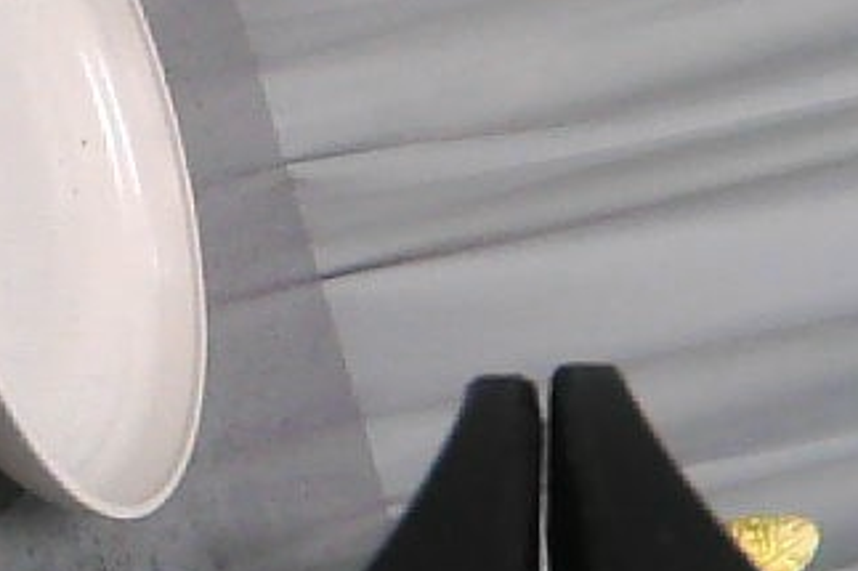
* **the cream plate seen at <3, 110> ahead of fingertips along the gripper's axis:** 0.24 meters
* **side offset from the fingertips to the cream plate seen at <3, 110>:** left 0.14 meters
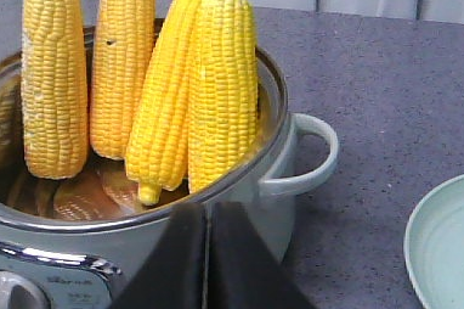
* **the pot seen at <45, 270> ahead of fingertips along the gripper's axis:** 0.17 meters
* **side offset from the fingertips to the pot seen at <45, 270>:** left 0.09 meters
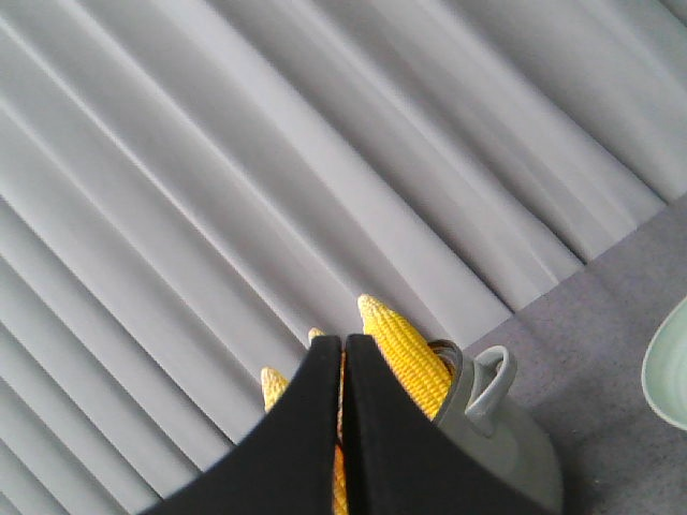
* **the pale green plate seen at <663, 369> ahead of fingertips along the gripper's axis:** 0.25 meters
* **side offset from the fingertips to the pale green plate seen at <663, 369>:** right 0.26 meters
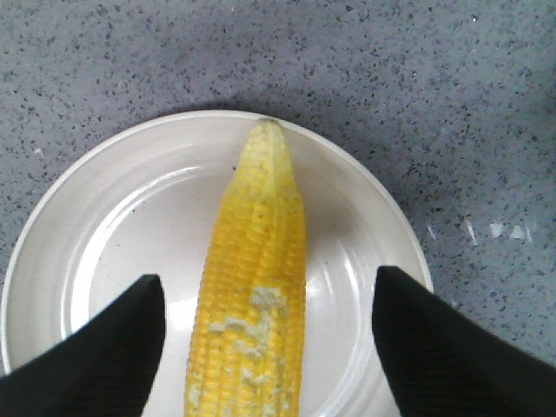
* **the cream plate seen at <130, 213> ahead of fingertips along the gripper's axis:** 0.10 meters
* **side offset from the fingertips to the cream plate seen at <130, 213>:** left 0.07 meters
